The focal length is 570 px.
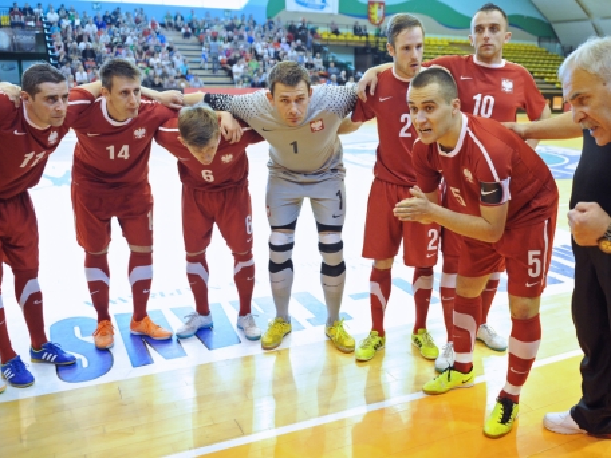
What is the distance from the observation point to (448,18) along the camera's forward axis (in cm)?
3236

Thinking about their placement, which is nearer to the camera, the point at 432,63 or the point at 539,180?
the point at 539,180

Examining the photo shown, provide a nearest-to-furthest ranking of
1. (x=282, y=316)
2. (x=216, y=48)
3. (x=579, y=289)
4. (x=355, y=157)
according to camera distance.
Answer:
1. (x=579, y=289)
2. (x=282, y=316)
3. (x=355, y=157)
4. (x=216, y=48)

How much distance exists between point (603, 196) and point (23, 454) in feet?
11.0

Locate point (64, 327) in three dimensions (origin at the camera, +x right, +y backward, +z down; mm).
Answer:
(-1978, -4892, 814)

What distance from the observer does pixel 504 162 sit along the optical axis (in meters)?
2.97

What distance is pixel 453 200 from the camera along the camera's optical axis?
3591mm

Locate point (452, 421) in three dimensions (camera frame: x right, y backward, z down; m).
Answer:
(0.90, -3.47, 1.18)

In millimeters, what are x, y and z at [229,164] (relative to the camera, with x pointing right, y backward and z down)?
(-568, -4385, -491)

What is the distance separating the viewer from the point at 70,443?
133 inches

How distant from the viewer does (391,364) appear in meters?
4.18

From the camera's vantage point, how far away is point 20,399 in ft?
12.7

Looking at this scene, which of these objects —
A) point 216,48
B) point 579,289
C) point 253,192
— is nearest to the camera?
point 579,289

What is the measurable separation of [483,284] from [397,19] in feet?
6.47

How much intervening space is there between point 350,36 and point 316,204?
27.3 meters

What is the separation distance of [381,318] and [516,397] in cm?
129

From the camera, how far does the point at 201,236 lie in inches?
183

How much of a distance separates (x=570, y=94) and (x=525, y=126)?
118 cm

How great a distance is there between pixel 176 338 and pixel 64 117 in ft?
6.09

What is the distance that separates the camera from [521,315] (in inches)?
127

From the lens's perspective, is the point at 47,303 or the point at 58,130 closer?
the point at 58,130

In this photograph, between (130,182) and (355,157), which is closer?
(130,182)

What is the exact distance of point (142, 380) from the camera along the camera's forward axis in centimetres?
404
